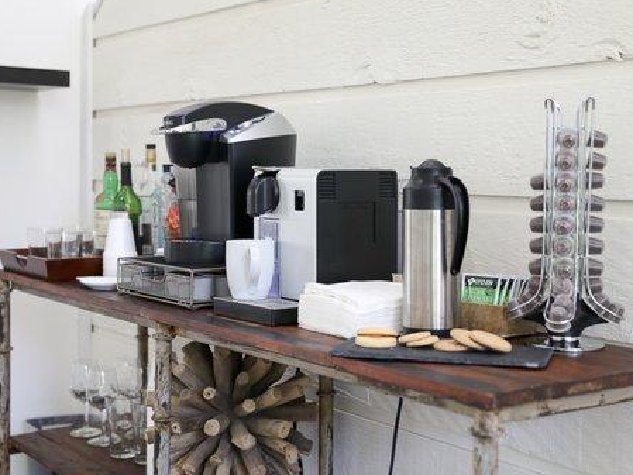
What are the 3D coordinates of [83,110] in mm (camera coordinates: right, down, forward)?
(-739, -403, 3102)

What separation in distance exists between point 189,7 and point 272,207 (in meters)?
1.00

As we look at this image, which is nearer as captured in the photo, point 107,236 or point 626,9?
point 626,9

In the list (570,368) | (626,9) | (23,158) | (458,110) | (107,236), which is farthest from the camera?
(23,158)

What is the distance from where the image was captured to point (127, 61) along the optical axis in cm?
288

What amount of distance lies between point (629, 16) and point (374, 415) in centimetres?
96

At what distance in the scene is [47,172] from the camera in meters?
3.04

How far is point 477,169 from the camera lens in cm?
181

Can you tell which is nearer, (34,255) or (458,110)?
(458,110)

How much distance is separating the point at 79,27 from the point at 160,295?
1.49 m

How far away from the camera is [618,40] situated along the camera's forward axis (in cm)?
156

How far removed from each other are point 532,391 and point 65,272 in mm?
1443

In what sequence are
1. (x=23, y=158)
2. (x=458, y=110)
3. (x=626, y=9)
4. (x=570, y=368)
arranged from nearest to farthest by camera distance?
(x=570, y=368)
(x=626, y=9)
(x=458, y=110)
(x=23, y=158)

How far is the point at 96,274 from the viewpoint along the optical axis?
2.40 meters

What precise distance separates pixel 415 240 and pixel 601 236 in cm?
34

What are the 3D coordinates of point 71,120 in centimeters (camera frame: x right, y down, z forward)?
(-78, -37, 309)

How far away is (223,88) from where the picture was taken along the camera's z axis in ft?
8.16

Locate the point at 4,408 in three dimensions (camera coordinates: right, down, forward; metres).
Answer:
(-0.81, 0.44, 2.55)

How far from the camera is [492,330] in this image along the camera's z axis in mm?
1495

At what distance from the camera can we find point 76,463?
2442mm

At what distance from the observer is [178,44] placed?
8.71ft

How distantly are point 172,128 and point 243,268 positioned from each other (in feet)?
1.19

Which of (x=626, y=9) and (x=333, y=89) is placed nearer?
(x=626, y=9)
